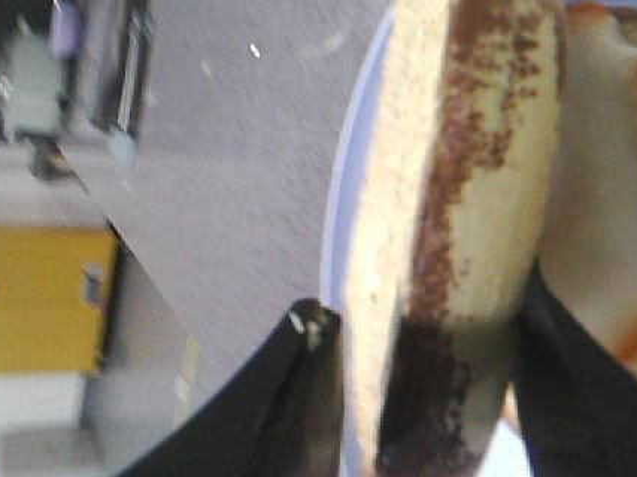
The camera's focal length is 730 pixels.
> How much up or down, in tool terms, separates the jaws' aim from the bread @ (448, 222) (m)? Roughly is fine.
0.03 m up
